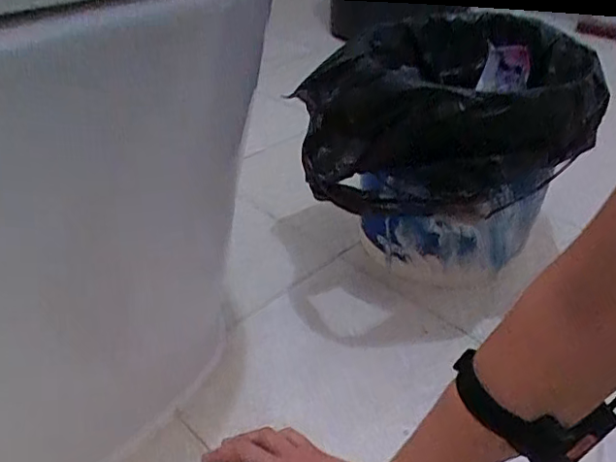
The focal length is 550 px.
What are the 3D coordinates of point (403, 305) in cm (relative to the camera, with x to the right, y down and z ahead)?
(11.7, 9.2, 67.9)

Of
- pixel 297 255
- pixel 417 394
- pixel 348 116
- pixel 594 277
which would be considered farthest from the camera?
pixel 297 255

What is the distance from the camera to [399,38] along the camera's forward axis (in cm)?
73.6

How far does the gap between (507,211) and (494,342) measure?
282mm

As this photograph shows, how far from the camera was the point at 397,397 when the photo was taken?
574mm

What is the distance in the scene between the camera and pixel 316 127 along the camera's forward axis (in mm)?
630

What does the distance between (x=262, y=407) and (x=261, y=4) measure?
0.380m

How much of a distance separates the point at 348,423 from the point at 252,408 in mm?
99

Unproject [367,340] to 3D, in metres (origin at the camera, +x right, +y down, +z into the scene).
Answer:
(0.068, 0.126, 0.634)

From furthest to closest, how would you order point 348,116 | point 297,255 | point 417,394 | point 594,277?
point 297,255 → point 348,116 → point 417,394 → point 594,277

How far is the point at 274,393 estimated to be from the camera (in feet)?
1.891

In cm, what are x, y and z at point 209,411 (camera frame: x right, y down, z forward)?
(-10.0, 18.2, 55.1)

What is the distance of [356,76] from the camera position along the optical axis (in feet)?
2.134

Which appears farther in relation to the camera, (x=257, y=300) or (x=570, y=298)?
(x=257, y=300)

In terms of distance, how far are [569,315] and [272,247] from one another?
1.571ft

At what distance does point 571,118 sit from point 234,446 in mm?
467

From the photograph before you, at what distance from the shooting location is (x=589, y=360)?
35.1 cm

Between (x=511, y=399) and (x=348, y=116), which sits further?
(x=348, y=116)

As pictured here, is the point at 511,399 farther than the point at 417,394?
No

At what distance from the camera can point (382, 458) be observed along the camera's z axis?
1.748 ft

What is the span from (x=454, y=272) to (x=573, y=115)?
0.224m

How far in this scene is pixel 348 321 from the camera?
66.0 cm

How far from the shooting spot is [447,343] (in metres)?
0.623
